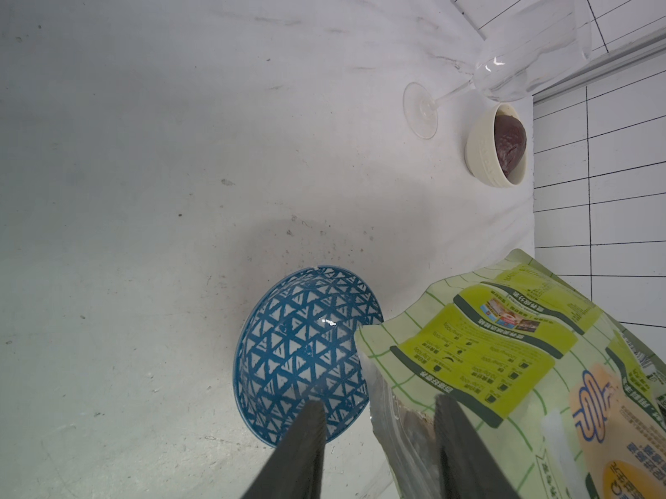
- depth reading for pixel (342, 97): 289 mm
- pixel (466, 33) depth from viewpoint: 435 mm
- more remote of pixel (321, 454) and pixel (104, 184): pixel (104, 184)
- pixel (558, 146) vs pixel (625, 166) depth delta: 93 mm
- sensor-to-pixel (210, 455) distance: 212 mm
